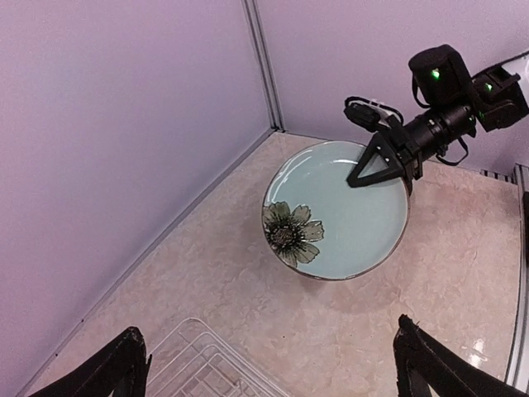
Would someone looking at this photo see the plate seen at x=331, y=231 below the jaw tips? No.
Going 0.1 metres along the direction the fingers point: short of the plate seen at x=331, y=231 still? Yes.
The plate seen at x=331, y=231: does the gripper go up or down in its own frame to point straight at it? down
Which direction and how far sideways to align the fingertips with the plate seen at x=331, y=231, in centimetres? right: 8.8
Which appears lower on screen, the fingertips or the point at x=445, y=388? The point at x=445, y=388.
